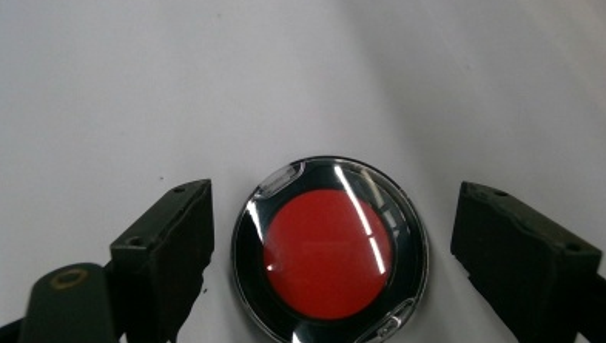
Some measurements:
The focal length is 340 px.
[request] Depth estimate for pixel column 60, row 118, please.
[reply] 5.1 inches.
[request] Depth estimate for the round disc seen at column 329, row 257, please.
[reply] 4.2 inches.
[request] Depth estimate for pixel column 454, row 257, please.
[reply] 4.4 inches.
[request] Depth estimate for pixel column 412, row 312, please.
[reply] 4.0 inches.
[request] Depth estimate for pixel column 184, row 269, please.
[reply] 2.9 inches.
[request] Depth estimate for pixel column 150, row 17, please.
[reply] 5.6 inches.
